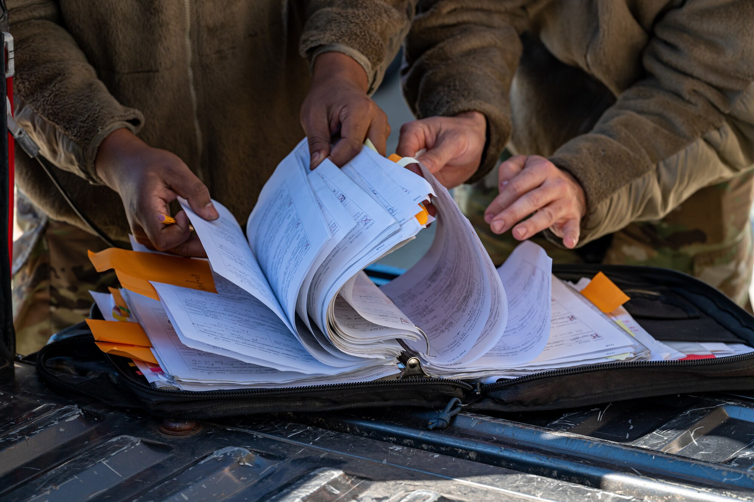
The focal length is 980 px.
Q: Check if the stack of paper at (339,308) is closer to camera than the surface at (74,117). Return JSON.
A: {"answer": true}
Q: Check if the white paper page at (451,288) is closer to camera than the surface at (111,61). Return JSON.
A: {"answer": true}
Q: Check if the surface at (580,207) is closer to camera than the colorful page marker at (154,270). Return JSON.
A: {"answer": false}
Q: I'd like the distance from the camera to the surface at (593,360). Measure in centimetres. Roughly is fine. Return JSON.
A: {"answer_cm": 91}
